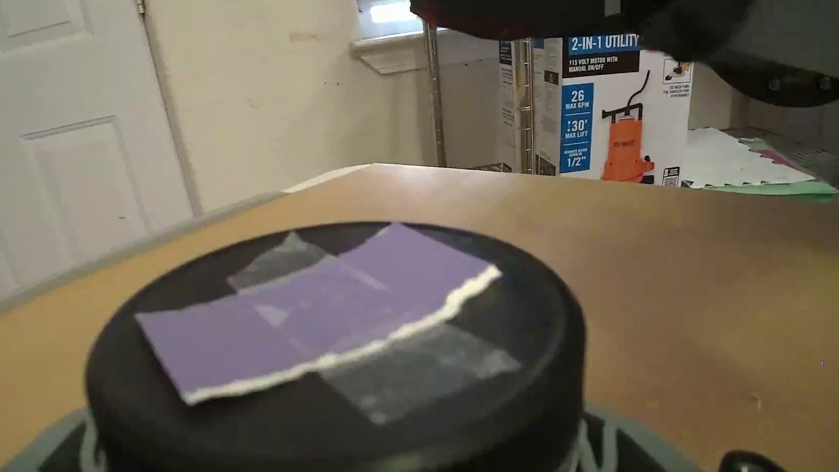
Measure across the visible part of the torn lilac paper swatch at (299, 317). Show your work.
Physical span ≈ 5.0 cm
Edges: (163, 366), (475, 256)
Span in pixels = √((475 − 163)² + (366 − 256)²) = 331 px
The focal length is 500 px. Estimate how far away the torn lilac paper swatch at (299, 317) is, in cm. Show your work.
Depth = focal length × physical span ÷ span in pixels = 500 × 5.0 ÷ 331 = 7.6 cm
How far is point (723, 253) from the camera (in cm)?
24.4
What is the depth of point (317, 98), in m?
1.032
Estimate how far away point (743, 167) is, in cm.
73.6
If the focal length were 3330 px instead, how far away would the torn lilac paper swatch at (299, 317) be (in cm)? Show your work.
Depth = focal length × physical span ÷ span in pixels = 3330 × 5.0 ÷ 331 = 50.3 cm
